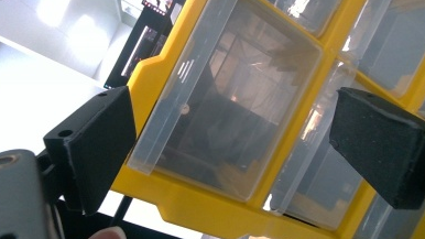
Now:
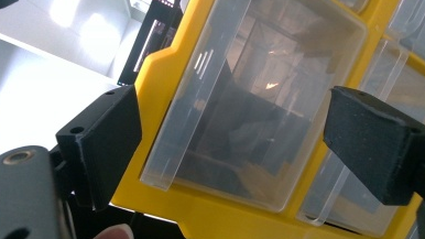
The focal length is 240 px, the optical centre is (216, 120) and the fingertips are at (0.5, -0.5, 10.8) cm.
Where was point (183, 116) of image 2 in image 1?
[166, 114]
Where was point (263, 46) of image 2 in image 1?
[243, 59]
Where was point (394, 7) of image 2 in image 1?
[346, 35]
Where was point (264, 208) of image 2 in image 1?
[233, 198]
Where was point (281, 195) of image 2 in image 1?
[248, 187]
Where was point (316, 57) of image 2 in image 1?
[286, 71]
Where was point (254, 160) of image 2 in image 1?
[230, 159]
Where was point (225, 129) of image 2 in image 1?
[204, 130]
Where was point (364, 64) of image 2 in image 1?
[322, 79]
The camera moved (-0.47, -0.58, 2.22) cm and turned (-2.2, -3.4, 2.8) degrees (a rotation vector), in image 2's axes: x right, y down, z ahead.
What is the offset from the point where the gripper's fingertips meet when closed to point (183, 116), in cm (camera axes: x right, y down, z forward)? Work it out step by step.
Same point in image 1: (166, 114)
Lens distortion: small
With the camera's turn undone = (166, 114) rotated by (2.2, 3.4, -2.8) degrees = (180, 107)
Shift in y = 107 - 116 = -9 px, too small to triangulate
Estimated depth ≈ 10.6 cm
Right of the camera = (x - centre x) · depth / focal length = (183 - 216) · 10.6 / 240 = -1.5 cm
Down from the camera = (y - centre y) · depth / focal length = (116 - 120) · 10.6 / 240 = -0.2 cm
Offset = (right, down, depth) - fingertips = (-1.5, -0.2, 10.6) - (0.5, -0.5, 10.8) = (-2.0, 0.3, -0.2) cm
Would closing now pinch that exact spot? yes
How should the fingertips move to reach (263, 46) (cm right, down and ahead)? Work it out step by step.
Same point in image 1: (243, 59)
Lens distortion: small
With the camera's turn undone = (243, 59) rotated by (2.2, 3.4, -2.8) degrees = (255, 47)
Shift in x = 255 - 263 = -8 px, too small to triangulate
Estimated depth ≈ 12.1 cm
Right of the camera = (x - centre x) · depth / focal length = (263 - 216) · 12.1 / 240 = 2.4 cm
Down from the camera = (y - centre y) · depth / focal length = (46 - 120) · 12.1 / 240 = -3.7 cm
Offset = (right, down, depth) - fingertips = (2.4, -3.7, 12.1) - (0.5, -0.5, 10.8) = (1.9, -3.2, 1.3) cm
Would closing now pinch that exact spot? no
